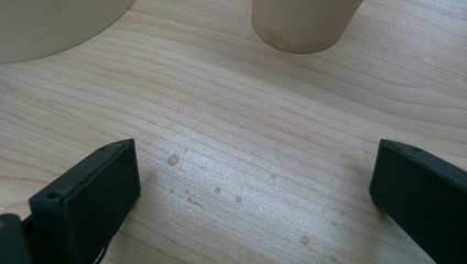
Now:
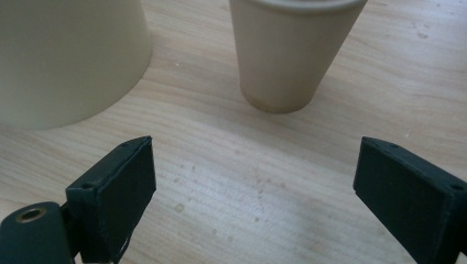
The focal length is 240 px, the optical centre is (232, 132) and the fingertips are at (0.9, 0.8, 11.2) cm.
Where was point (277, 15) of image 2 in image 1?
out of view
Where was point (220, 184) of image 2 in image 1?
[228, 134]
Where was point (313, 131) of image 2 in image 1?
[342, 74]
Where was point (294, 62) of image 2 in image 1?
out of view
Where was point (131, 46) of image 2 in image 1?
out of view
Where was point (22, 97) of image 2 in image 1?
out of view
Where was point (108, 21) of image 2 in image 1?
out of view
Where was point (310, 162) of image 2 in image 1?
[339, 110]
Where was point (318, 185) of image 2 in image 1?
[351, 137]
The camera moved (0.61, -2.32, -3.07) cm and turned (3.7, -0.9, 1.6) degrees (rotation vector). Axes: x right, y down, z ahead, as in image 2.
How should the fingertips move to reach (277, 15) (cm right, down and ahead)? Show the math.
Match in image 1: out of view, so can't triangulate
Estimated depth: about 9.7 cm
Right of the camera = (x - centre x) * depth / focal length = (277 - 232) * 9.7 / 240 = 1.8 cm
Down from the camera = (y - centre y) * depth / focal length = (15 - 132) * 9.7 / 240 = -4.7 cm
From the fingertips = (right, down, depth) - fingertips = (1.8, -4.7, 9.7) - (0.9, 0.8, 11.2) = (0.9, -5.5, -1.5) cm
Between the fingers? no
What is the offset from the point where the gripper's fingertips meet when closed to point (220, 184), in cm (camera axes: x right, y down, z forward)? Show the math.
Match in image 1: (228, 134)
Lens distortion: small
With the camera's turn undone = (228, 134) rotated by (-3.7, 0.9, -1.6) degrees = (232, 150)
Parallax in y = 150 - 184 = -34 px
Pixels from centre = 150 - 132 = 18 px
Depth = (focal length * move down - pixels from centre * move ahead) / parallax = (240 * (-2.32) - 18 * (-3.07)) / (-34) = (-556.8 - (-55.26)) / (-34) = -501.54 / (-34) = 14.8 cm
Right of the camera = (x - centre x) * depth / focal length = (220 - 232) * 14.8 / 240 = -0.7 cm
Down from the camera = (y - centre y) * depth / focal length = (184 - 132) * 14.8 / 240 = 3.2 cm
From the fingertips = (right, down, depth) - fingertips = (-0.7, 3.2, 14.8) - (0.9, 0.8, 11.2) = (-1.6, 2.4, 3.6) cm
Between the fingers? no
